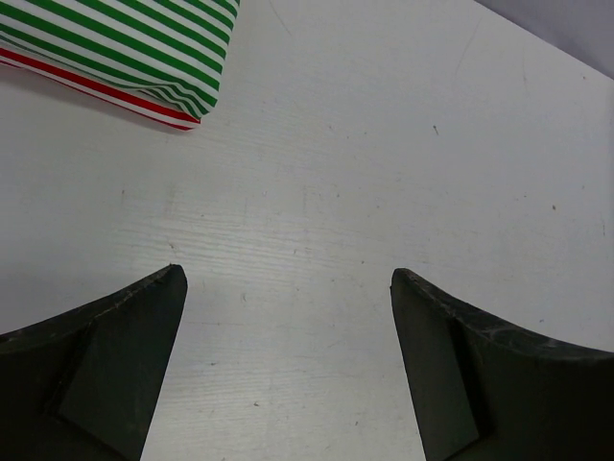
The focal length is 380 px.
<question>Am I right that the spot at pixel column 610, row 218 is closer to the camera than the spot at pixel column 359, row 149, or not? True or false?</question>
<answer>False.</answer>
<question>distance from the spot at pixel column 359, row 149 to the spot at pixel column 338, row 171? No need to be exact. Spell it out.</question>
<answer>Three centimetres.</answer>
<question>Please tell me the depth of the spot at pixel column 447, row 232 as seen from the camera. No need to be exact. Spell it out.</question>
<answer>Thirty-eight centimetres.</answer>
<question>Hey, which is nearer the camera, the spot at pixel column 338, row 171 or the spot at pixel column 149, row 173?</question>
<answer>The spot at pixel column 149, row 173.</answer>
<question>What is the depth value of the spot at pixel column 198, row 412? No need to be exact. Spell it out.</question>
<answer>Twenty-six centimetres.</answer>
